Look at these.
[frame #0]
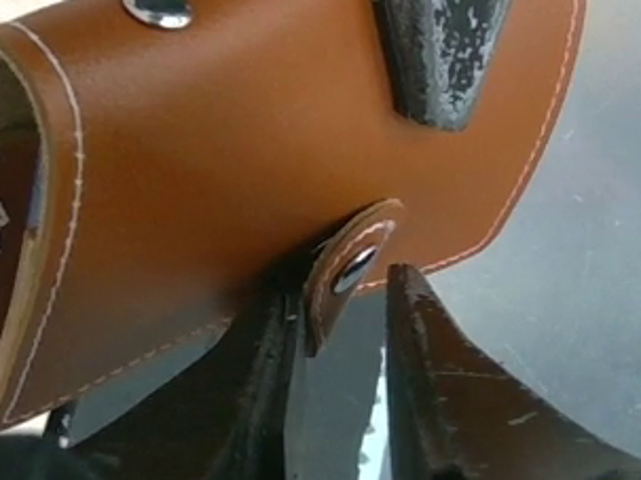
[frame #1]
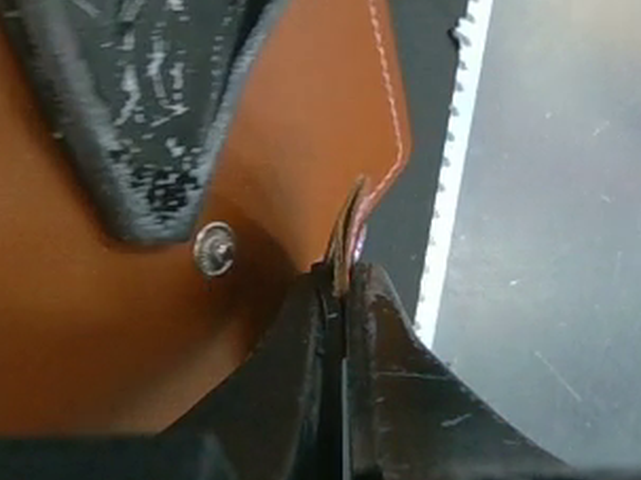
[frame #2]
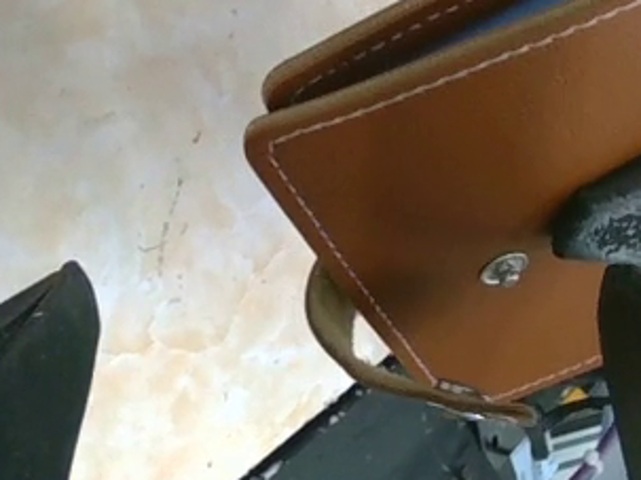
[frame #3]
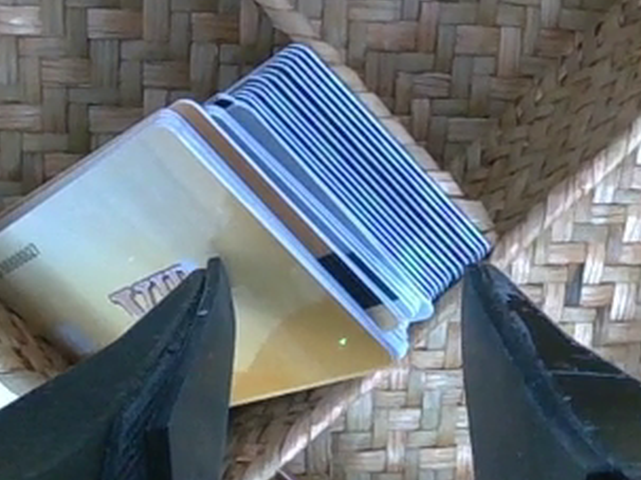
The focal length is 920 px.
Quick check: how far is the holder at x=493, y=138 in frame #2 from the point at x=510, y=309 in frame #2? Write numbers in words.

Four centimetres.

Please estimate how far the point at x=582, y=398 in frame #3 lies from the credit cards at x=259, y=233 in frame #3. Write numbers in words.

Seven centimetres.

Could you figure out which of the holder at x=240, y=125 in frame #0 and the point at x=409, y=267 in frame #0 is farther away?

The point at x=409, y=267 in frame #0.

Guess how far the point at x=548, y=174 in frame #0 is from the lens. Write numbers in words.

Forty-two centimetres.

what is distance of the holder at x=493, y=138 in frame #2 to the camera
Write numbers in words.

Thirteen centimetres.

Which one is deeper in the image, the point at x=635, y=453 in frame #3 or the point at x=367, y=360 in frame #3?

The point at x=367, y=360 in frame #3.

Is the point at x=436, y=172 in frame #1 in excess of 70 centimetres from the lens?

No.

